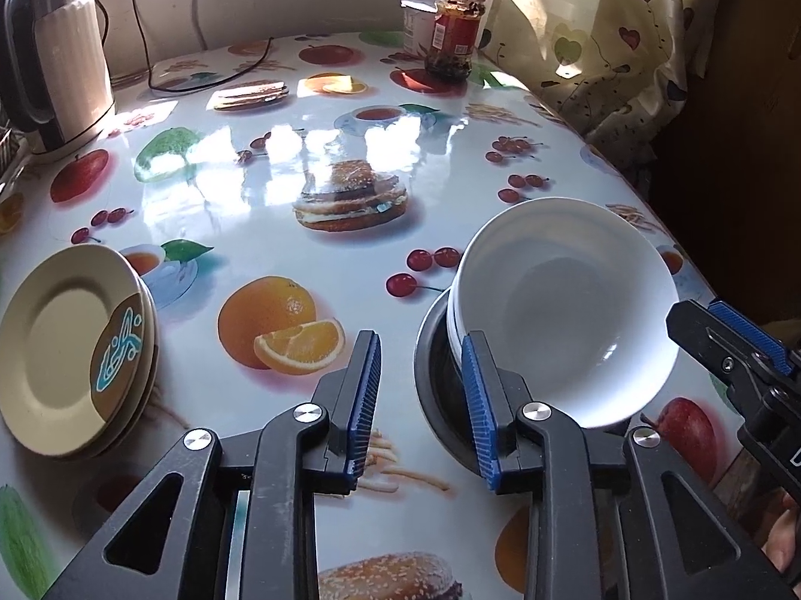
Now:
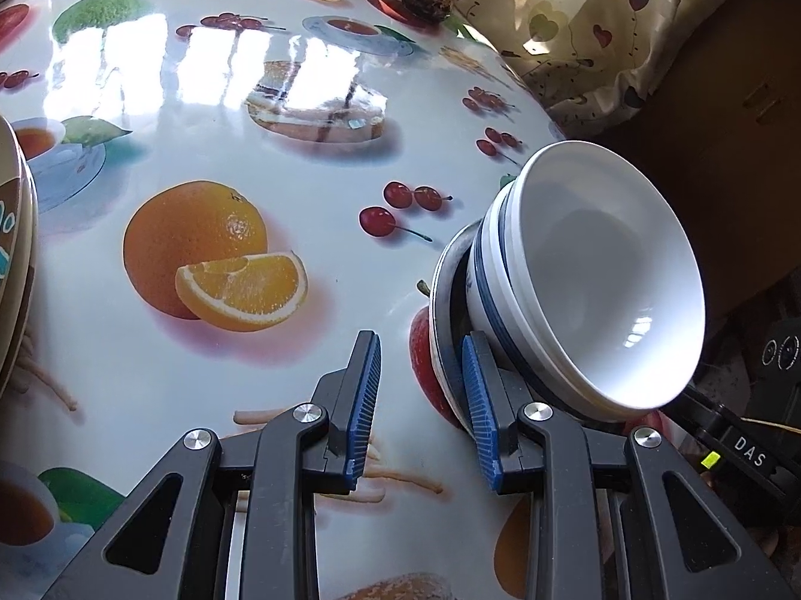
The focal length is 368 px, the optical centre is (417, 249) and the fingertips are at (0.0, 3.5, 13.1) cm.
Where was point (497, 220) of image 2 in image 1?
[458, 283]
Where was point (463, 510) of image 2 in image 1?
[467, 507]
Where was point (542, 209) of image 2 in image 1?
[510, 265]
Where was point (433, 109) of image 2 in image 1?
[455, 173]
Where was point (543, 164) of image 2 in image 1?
[505, 226]
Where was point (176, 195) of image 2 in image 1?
[250, 290]
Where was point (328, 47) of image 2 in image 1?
[358, 141]
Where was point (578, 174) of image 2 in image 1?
[550, 225]
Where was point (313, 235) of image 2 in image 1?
[351, 304]
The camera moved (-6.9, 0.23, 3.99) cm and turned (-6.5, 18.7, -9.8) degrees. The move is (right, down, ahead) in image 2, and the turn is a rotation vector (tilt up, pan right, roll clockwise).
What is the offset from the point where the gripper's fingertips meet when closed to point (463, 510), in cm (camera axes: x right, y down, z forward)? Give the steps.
In image 1: (467, 507)
Lens distortion: large, but it mostly cancels out here
With the camera's turn undone = (467, 507) rotated by (6.5, -18.7, 9.8) degrees = (307, 449)
Disparity in x = 307 - 463 = -156 px
Pixels from centre = 307 - 417 = -110 px
Depth = (focal length * move right - pixels from centre * move ahead) / disparity = (368 * (-6.9) - (-110) * 3.99) / (-156) = (-2539.2 - (-438.9)) / (-156) = -2100.3 / (-156) = 13.5 cm
Right of the camera ~ 2.1 cm
Down from the camera ~ 11.8 cm
Offset = (right, down, depth) - fingertips = (2.1, 11.8, 13.5) - (0.0, 3.5, 13.1) = (2.1, 8.3, 0.4) cm
If I closed now, would that point be between the fingertips? no
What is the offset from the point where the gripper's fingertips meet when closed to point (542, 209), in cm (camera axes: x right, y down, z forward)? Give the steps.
In image 1: (510, 265)
Lens distortion: small
With the camera's turn undone = (510, 265) rotated by (6.5, -18.7, 9.8) degrees = (388, 228)
Disparity in x = 388 - 542 = -154 px
Pixels from centre = 388 - 417 = -29 px
Depth = (focal length * move right - pixels from centre * move ahead) / disparity = (368 * (-6.9) - (-29) * 3.99) / (-154) = (-2539.2 - (-115.71)) / (-154) = -2423.49 / (-154) = 15.7 cm
Right of the camera ~ 5.6 cm
Down from the camera ~ -1.8 cm
Offset = (right, down, depth) - fingertips = (5.6, -1.8, 15.7) - (0.0, 3.5, 13.1) = (5.6, -5.3, 2.6) cm
If I closed now, would that point be between the fingertips? no
